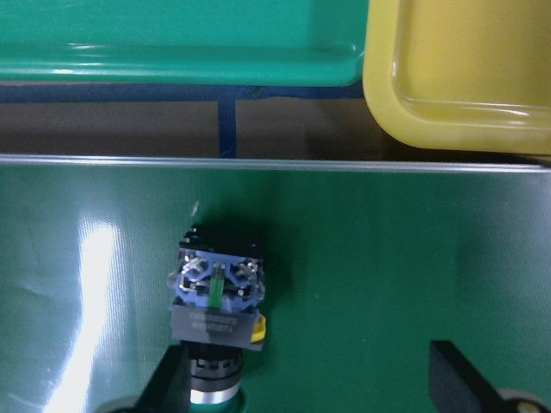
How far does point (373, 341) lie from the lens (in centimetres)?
18.6

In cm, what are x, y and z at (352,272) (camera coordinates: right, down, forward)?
(3.4, 2.9, 17.8)

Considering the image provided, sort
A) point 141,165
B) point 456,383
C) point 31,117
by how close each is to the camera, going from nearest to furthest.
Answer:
point 456,383, point 141,165, point 31,117

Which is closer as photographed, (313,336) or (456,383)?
(456,383)

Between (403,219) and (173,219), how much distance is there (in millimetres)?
99

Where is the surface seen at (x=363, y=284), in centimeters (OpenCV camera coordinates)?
(3.9, 3.5, 17.9)

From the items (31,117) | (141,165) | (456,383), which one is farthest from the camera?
(31,117)

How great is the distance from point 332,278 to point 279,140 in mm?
92

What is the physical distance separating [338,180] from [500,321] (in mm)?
100

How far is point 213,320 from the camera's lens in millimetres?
169

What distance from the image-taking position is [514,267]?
0.583 feet

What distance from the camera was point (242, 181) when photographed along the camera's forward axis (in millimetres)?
169

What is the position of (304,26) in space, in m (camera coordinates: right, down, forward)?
(0.016, -0.098, 0.219)

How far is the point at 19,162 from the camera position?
0.17m

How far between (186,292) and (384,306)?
0.09 metres

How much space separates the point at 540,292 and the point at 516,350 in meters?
0.03

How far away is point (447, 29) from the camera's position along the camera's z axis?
218 mm

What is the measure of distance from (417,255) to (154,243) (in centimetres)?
11.5

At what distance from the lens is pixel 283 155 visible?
0.775 feet

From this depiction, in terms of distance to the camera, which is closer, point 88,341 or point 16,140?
point 88,341

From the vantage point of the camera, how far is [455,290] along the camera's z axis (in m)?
0.18

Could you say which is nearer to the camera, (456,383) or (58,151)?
(456,383)

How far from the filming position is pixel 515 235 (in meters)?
0.17
